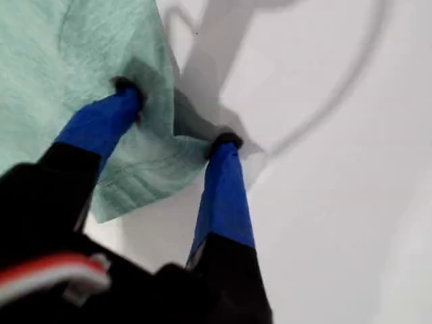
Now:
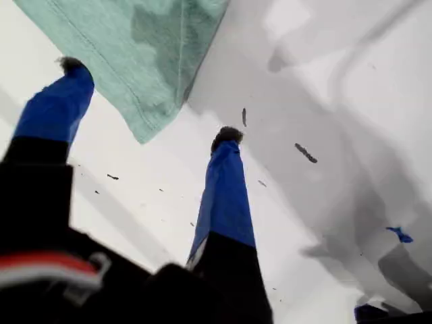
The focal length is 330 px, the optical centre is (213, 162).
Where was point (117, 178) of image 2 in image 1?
out of view
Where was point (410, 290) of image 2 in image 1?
out of view
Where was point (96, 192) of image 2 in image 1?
out of view
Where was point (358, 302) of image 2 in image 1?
out of view
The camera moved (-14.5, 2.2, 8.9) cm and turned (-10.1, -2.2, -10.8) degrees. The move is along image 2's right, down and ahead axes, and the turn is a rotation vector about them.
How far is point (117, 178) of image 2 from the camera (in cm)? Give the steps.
Same point in image 1: out of view, so can't triangulate
Estimated depth ≈ 26.1 cm
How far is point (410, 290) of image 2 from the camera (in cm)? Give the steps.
Same point in image 1: out of view, so can't triangulate
Estimated depth ≈ 21.0 cm
